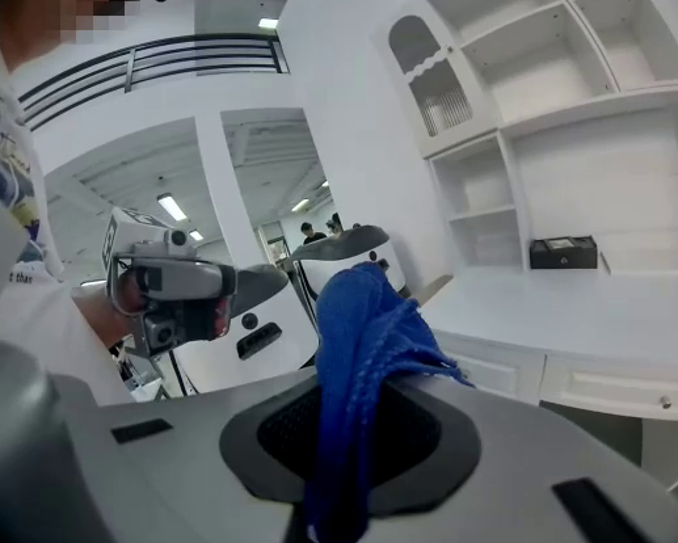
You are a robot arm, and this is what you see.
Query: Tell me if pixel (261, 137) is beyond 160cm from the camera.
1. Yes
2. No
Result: 1
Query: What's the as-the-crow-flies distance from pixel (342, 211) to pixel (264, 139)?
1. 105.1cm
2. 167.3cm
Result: 2
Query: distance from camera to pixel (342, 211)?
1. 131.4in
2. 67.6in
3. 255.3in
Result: 2
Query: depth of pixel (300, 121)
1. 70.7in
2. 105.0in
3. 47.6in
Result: 1
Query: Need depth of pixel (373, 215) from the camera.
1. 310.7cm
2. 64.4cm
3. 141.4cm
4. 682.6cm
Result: 3
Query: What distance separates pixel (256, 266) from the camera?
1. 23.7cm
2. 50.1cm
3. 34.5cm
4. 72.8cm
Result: 4
